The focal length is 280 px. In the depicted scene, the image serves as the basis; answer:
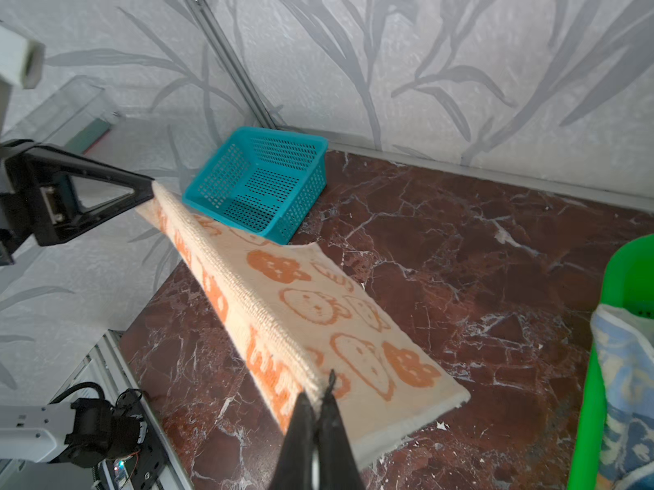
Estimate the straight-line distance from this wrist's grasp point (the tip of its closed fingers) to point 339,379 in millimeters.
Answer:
26

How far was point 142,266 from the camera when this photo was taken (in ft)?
2.432

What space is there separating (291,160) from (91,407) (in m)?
0.622

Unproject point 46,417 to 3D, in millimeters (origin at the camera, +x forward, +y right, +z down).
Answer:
(388, -421, 242)

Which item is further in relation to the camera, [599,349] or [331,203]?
[331,203]

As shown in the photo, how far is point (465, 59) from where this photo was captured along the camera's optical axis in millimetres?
442

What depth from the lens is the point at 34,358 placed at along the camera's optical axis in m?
0.618

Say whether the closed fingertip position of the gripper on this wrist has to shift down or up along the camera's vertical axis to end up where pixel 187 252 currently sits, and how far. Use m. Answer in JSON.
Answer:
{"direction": "up", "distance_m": 0.046}

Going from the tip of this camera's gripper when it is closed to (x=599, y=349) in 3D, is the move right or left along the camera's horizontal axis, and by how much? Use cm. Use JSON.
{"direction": "right", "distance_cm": 26.1}

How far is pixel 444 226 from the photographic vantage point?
52.1 cm

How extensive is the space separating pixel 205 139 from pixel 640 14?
0.818m

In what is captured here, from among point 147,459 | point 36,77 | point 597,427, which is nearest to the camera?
point 36,77

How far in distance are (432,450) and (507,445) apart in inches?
3.47

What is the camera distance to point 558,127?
44.3cm

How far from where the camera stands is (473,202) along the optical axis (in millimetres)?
525

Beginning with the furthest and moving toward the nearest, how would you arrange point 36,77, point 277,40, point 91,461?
point 277,40
point 91,461
point 36,77

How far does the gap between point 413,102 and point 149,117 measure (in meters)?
0.608

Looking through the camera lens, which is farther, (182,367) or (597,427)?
(182,367)

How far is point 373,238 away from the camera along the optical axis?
1.851 feet

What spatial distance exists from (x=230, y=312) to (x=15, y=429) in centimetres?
48.4

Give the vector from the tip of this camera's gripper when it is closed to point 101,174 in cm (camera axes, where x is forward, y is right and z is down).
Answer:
(12.0, -17.6, -10.5)

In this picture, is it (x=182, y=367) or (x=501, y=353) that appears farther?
(x=182, y=367)

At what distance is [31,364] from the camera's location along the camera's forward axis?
61.6 cm

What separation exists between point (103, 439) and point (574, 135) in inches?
34.43

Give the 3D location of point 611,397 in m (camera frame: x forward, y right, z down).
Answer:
(0.267, 0.259, 0.131)

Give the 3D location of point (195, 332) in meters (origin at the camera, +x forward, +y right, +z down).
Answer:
(0.610, -0.301, 0.186)

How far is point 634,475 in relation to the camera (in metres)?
0.288
